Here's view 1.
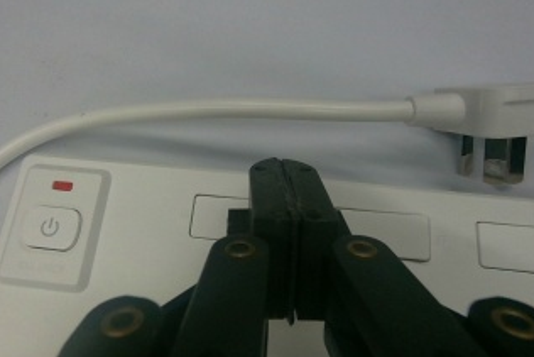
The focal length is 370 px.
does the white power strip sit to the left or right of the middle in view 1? left
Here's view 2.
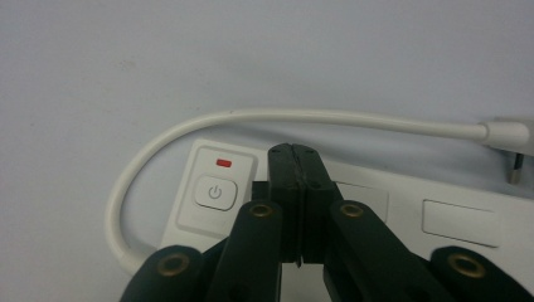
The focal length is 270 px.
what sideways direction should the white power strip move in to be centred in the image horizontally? left
